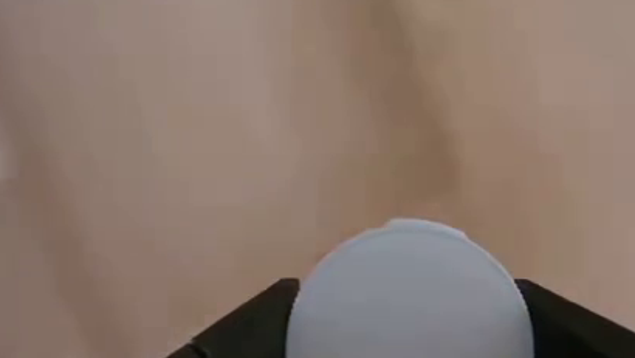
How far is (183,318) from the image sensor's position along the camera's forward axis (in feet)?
0.564

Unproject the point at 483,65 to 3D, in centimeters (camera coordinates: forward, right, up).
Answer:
(16.7, 5.6, 3.8)

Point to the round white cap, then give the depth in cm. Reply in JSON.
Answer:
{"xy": [409, 347], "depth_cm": 8.7}

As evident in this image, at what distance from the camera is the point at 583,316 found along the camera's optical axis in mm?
81

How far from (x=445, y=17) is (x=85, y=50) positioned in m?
0.121

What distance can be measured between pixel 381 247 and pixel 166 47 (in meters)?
0.118

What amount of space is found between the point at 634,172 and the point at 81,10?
19.4cm

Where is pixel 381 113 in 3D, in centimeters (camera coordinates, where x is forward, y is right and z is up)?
(16.9, 2.2, 2.2)

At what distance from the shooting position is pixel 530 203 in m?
0.164

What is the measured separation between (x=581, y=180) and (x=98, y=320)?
0.560ft

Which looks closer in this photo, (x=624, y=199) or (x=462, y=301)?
(x=462, y=301)

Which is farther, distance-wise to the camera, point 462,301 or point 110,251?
point 110,251

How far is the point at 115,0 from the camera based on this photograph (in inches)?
7.01

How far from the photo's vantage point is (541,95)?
0.165m

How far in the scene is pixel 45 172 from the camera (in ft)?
0.582

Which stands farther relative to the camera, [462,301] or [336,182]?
[336,182]

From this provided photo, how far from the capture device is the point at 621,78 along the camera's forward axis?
16.3 cm

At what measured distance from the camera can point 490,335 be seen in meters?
0.087
